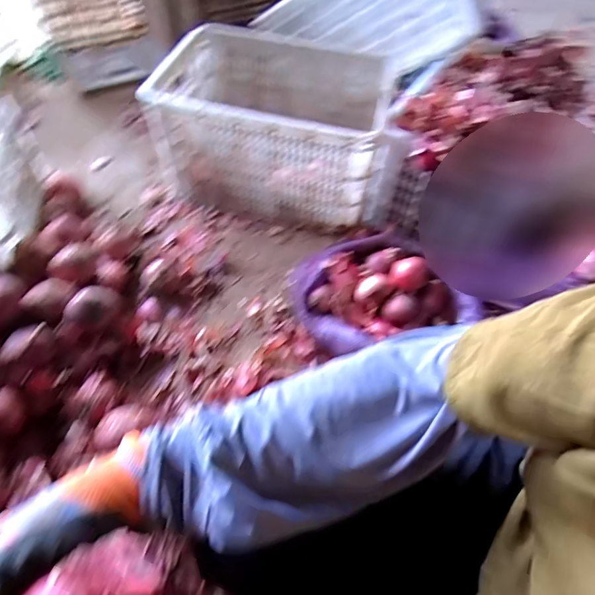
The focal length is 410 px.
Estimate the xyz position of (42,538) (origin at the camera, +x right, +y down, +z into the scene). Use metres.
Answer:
(-0.137, 0.129, 0.219)

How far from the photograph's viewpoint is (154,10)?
1541 millimetres

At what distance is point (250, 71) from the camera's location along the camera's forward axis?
45.43 inches

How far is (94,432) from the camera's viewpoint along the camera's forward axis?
0.688m

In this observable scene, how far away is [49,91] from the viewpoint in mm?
1421

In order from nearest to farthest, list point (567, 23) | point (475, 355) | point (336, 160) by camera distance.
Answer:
1. point (475, 355)
2. point (336, 160)
3. point (567, 23)

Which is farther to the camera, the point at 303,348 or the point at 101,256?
the point at 101,256

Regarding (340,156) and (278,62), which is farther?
(278,62)

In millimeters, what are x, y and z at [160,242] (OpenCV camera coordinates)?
(-349, -139, 1040)

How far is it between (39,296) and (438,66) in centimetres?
108.8

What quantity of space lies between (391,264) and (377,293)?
6.9 cm

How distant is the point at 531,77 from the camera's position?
91.2 cm

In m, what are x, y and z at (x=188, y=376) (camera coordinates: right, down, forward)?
(-0.215, 0.156, 0.807)

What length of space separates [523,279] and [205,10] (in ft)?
4.210

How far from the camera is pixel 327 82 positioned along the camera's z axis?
112.6 centimetres

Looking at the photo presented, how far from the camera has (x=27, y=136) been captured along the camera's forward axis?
3.438ft

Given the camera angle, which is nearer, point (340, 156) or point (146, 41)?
point (340, 156)

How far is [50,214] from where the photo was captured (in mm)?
1015

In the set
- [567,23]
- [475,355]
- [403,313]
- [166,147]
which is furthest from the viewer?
[567,23]

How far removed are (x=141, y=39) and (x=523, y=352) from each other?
6.414 feet

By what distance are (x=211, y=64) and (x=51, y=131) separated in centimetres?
69.0

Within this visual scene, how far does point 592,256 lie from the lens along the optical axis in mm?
746

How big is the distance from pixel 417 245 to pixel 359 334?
9.97 inches
